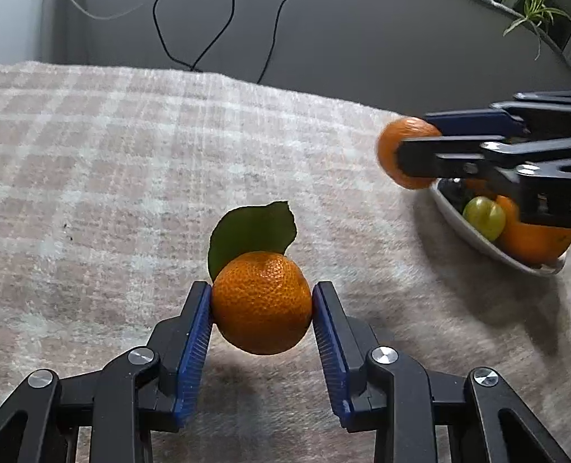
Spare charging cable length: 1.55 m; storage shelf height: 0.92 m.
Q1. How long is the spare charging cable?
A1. 1.55 m

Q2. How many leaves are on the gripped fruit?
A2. Two leaves

Q3. Find which of the spot at pixel [466, 395] and the leafy mandarin at [262, 304] lies farther from the camera. Answer in a sentence.
A3. Between the spot at pixel [466, 395] and the leafy mandarin at [262, 304], the one lying at greater depth is the leafy mandarin at [262, 304].

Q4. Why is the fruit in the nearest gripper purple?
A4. It isn't purple; the fruit in the nearest gripper is orange.

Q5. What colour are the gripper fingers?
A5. Black

